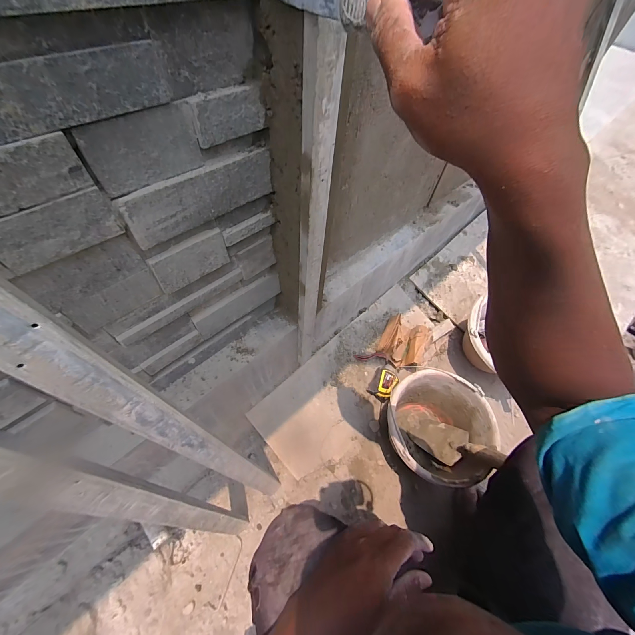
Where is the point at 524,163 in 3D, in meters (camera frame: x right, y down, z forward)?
(0.098, -0.073, 0.134)

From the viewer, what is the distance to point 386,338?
0.805m

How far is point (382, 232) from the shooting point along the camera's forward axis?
2.441ft

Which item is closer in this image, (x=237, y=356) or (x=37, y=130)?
(x=37, y=130)

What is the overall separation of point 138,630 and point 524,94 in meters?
0.914

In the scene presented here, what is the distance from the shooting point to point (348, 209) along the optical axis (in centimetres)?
55.4

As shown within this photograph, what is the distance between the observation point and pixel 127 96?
231 millimetres

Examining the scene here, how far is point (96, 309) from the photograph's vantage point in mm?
336

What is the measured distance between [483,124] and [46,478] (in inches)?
14.14

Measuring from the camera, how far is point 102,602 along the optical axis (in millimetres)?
546

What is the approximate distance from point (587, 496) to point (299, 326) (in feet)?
1.525

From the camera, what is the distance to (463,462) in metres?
0.625

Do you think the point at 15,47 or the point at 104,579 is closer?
the point at 15,47

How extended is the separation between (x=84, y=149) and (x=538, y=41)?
310 millimetres

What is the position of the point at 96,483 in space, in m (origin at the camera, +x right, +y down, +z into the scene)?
(-0.194, 0.146, 0.250)

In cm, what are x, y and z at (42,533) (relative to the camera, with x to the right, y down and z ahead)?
(-42.9, 33.7, 44.5)

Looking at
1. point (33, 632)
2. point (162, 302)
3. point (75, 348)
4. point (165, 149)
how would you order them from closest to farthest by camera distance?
1. point (75, 348)
2. point (165, 149)
3. point (162, 302)
4. point (33, 632)

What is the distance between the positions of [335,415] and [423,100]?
697mm

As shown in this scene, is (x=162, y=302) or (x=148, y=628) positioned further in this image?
(x=148, y=628)

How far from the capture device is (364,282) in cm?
71.7

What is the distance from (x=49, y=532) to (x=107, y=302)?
16.55 inches

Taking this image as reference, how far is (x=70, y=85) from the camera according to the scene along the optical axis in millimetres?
205

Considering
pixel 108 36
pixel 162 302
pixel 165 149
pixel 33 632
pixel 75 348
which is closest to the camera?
pixel 75 348
